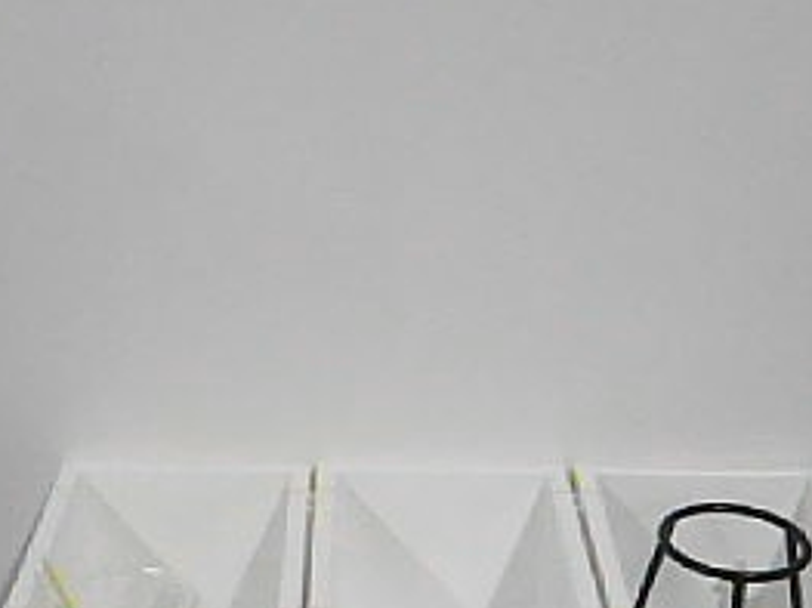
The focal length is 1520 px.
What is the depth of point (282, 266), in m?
0.889
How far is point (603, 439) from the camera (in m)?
0.926
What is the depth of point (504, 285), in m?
0.891
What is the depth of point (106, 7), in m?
0.827
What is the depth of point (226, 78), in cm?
84.5
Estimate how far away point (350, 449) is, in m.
0.936
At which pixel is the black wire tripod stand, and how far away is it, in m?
(662, 550), 0.929 m
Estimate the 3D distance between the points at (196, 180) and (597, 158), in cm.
22.8
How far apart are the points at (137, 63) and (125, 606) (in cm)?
33.3
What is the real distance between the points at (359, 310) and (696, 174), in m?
0.208
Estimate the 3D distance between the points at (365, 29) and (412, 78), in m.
0.037
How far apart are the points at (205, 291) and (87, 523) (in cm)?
16.3
